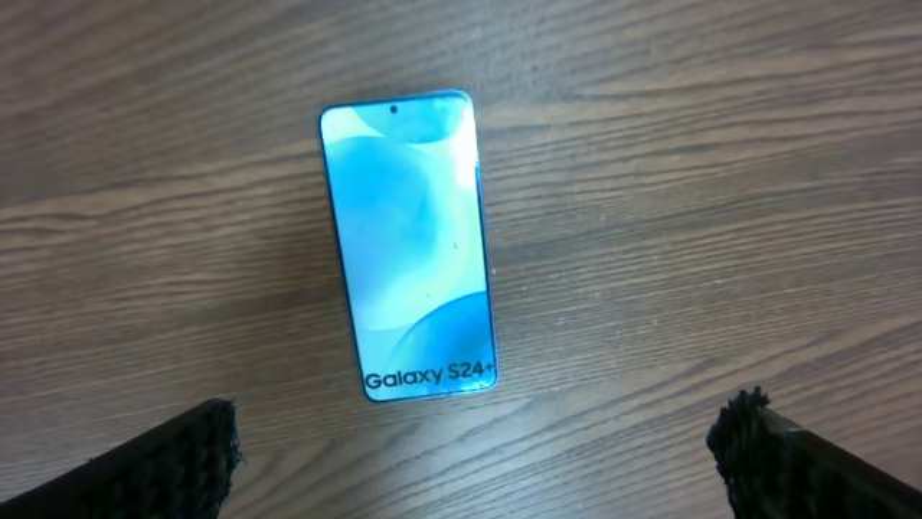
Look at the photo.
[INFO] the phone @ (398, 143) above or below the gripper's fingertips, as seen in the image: above
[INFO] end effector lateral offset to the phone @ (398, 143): left 1.2 inches
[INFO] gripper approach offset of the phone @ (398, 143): 6.3 inches
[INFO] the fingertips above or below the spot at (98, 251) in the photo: below
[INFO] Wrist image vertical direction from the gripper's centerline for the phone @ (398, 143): up
